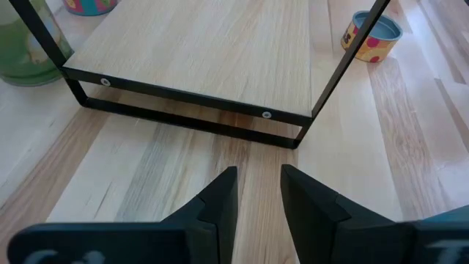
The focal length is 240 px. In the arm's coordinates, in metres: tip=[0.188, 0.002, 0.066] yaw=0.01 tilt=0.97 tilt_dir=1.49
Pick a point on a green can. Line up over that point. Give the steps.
Green can: pixel (28, 70)
Going straight down, the gripper lands at: (236, 224)
Error right in the picture ≈ -0.195 m
Error up in the picture ≈ 0.125 m
Picture right, in the arm's axes = (cos(yaw), sin(yaw)) = (cos(0.01), sin(0.01)) = (1.000, 0.010)
Picture up, in the arm's axes = (-sin(yaw), cos(yaw)) = (-0.010, 1.000)
Move = error right * picture right + error up * picture up = -0.195 * (1.000, 0.010) + 0.125 * (-0.010, 1.000) = (-0.196, 0.123) m
Goal = tip + move = (0.188, 0.002) + (-0.196, 0.123) = (-0.008, 0.125) m
Length of the move = sqrt((-0.196)^2 + 0.123^2) = 0.231 m
Lined up already (within 0.02 m)? 0.231 >= 0.02, so no
